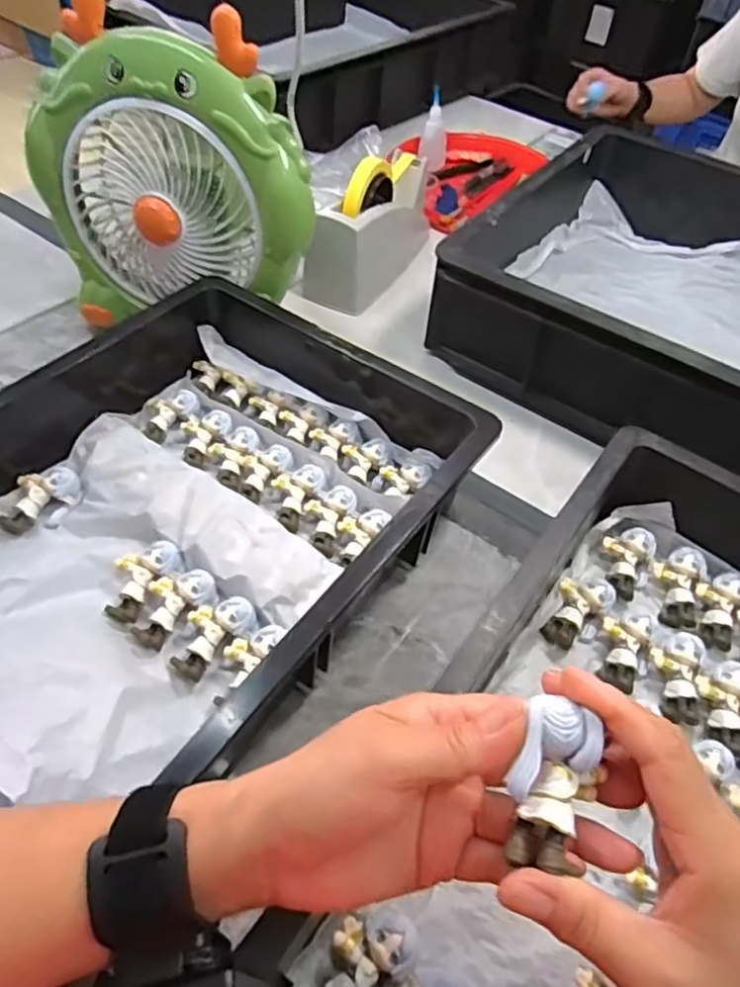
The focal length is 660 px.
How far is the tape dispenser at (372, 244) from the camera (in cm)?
75.3
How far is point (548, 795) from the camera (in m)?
0.228
